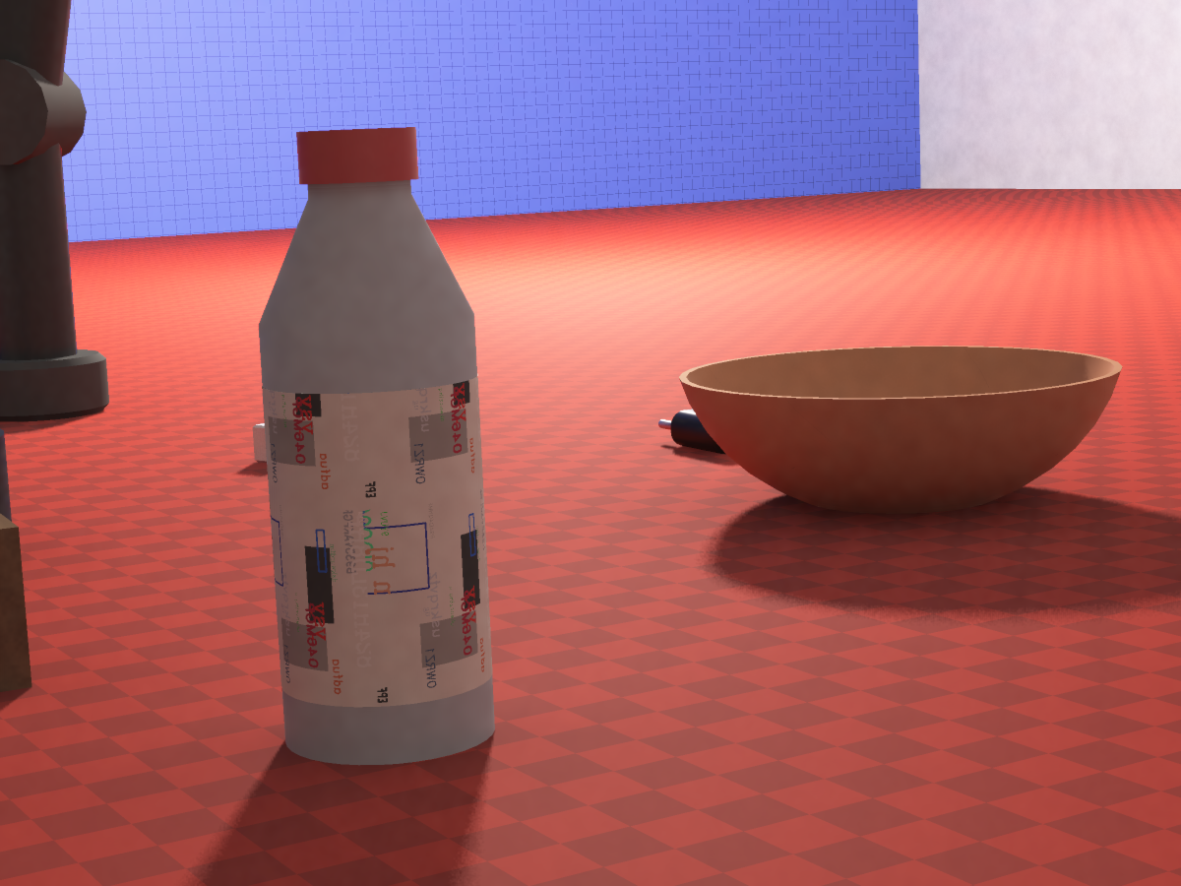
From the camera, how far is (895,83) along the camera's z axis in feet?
15.134

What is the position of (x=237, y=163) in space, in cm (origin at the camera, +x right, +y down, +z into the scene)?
(-66.3, -52.4, 382.6)

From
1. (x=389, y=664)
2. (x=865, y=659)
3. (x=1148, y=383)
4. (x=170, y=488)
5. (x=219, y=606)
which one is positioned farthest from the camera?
(x=1148, y=383)

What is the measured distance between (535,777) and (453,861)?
0.059 meters

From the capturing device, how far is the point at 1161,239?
8.069 ft

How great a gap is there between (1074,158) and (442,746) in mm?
3947

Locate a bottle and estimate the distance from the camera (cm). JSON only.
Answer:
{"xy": [374, 469], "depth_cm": 49.7}

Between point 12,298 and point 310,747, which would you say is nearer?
point 310,747

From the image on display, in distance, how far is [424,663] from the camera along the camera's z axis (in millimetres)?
507

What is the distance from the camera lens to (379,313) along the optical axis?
0.494 meters

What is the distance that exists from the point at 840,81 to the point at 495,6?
34.73 inches

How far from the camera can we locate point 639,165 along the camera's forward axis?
14.056 ft

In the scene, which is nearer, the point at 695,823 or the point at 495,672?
the point at 695,823

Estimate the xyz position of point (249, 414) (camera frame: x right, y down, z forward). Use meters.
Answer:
(-0.199, -0.016, 1.188)

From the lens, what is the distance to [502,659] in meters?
0.607

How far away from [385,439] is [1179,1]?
12.375ft

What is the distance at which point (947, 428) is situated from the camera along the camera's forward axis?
756 mm

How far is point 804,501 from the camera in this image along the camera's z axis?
0.829m
